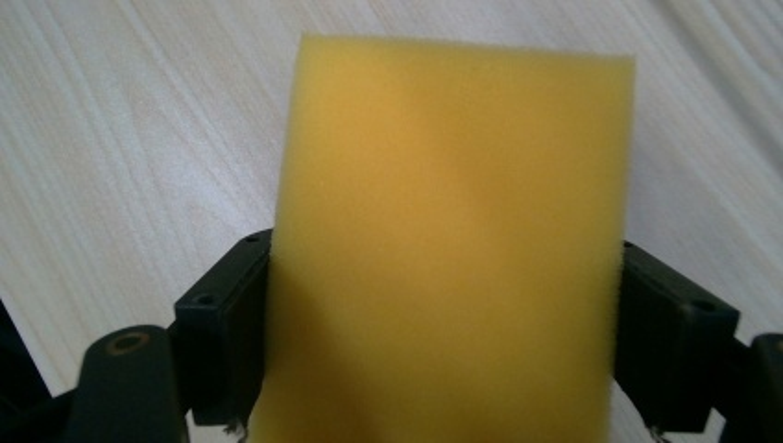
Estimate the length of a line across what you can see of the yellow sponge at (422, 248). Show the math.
Physical size ≈ 6.7 cm
Edge pixels: (275, 236), (619, 264)
Size in pixels = √((619 - 275)² + (264 - 236)²) = 345 px
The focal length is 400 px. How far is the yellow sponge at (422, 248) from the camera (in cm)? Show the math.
Distance = focal length × physical size / size in pixels = 400 × 6.7 / 345 = 7.8 cm
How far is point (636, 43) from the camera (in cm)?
11.7
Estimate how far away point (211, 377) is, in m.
0.067
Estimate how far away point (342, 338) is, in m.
0.077
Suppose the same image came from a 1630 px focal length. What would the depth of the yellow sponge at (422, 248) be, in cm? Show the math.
Distance = focal length × physical size / size in pixels = 1630 × 6.7 / 345 = 31.7 cm
